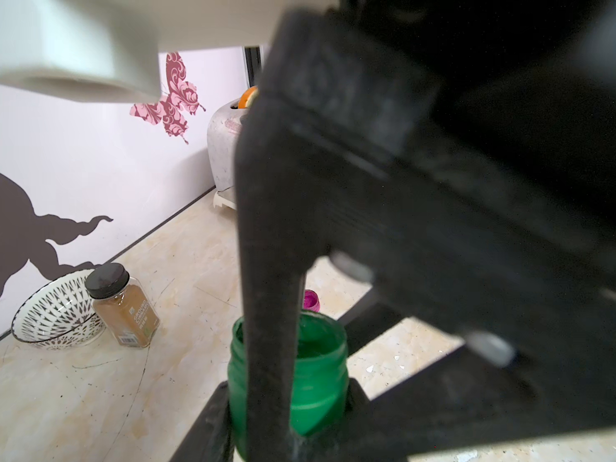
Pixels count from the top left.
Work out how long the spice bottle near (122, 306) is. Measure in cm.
11.1 cm
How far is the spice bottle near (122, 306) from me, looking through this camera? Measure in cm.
32.3 cm
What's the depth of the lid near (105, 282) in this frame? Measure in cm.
31.7 cm
